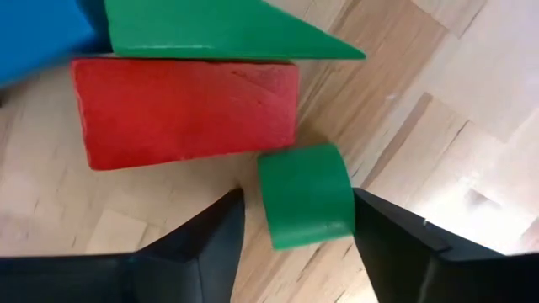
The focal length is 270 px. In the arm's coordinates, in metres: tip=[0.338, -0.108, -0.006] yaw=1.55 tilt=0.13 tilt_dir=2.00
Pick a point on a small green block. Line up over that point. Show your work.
Small green block: at (305, 195)
Going straight down, the gripper lands at: (300, 198)
Error right in the image: about -0.002 m
Error up in the image: about 0.010 m
Image right, in the arm's axes = (cos(yaw), sin(yaw)) = (cos(1.55), sin(1.55)) = (0.021, 1.000)
Image up, in the arm's axes = (-sin(yaw), cos(yaw)) = (-1.000, 0.021)
Move = error right * image right + error up * image up = -0.002 * (0.021, 1.000) + 0.010 * (-1.000, 0.021) = (-0.010, -0.002) m
Goal = tip + move = (0.338, -0.108) + (-0.010, -0.002) = (0.328, -0.110) m
Distance to move = sqrt((-0.010)^2 + (-0.002)^2) = 0.010 m
Lined up before the move (within 0.02 m)? 0.010 < 0.02, so yes
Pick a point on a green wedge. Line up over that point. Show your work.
Green wedge: at (218, 30)
Going straight down, the gripper lands at: (300, 198)
Error right in the image: about -0.026 m
Error up in the image: about 0.057 m
Image right, in the arm's axes = (cos(yaw), sin(yaw)) = (cos(1.55), sin(1.55)) = (0.021, 1.000)
Image up, in the arm's axes = (-sin(yaw), cos(yaw)) = (-1.000, 0.021)
Move = error right * image right + error up * image up = -0.026 * (0.021, 1.000) + 0.057 * (-1.000, 0.021) = (-0.058, -0.025) m
Goal = tip + move = (0.338, -0.108) + (-0.058, -0.025) = (0.280, -0.133) m
Distance to move = sqrt((-0.058)^2 + (-0.025)^2) = 0.063 m
Lined up before the move (within 0.02 m)? 0.063 >= 0.02, so no
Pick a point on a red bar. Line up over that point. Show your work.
Red bar: at (182, 109)
Going straight down, the gripper lands at: (300, 198)
Error right in the image: about -0.038 m
Error up in the image: about 0.038 m
Image right, in the arm's axes = (cos(yaw), sin(yaw)) = (cos(1.55), sin(1.55)) = (0.021, 1.000)
Image up, in the arm's axes = (-sin(yaw), cos(yaw)) = (-1.000, 0.021)
Move = error right * image right + error up * image up = -0.038 * (0.021, 1.000) + 0.038 * (-1.000, 0.021) = (-0.039, -0.037) m
Goal = tip + move = (0.338, -0.108) + (-0.039, -0.037) = (0.299, -0.145) m
Distance to move = sqrt((-0.039)^2 + (-0.037)^2) = 0.054 m
Lined up before the move (within 0.02 m)? 0.054 >= 0.02, so no
